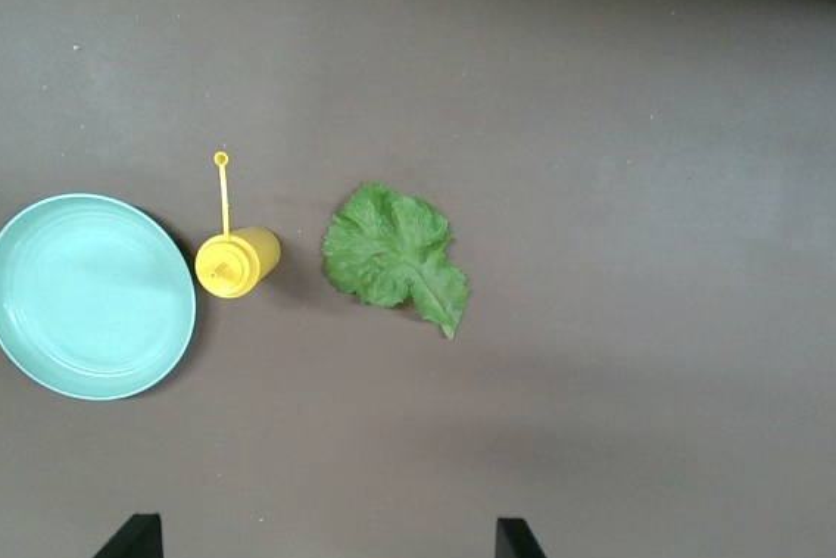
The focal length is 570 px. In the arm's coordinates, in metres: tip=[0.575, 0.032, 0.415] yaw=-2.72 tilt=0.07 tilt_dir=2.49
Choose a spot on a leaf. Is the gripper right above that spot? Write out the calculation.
Leaf: at (386, 240)
Where the gripper would land: (343, 312)
Offset right in the picture ≈ 0.042 m
Offset up in the picture ≈ 0.071 m
Picture right, in the arm's axes = (cos(yaw), sin(yaw)) = (cos(-2.72), sin(-2.72)) = (-0.912, -0.409)
Picture up, in the arm's axes = (-sin(yaw), cos(yaw)) = (0.409, -0.912)
Move = offset right · picture right + offset up · picture up = 0.042 · (-0.912, -0.409) + 0.071 · (0.409, -0.912) = (-0.009, -0.082) m
Target = tip + move = (0.575, 0.032) + (-0.009, -0.082) = (0.566, -0.050) m
Distance to move = √((-0.009)² + (-0.082)²) = 0.082 m
Lined up (within 0.02 m)? 0.082 ≥ 0.02, so no
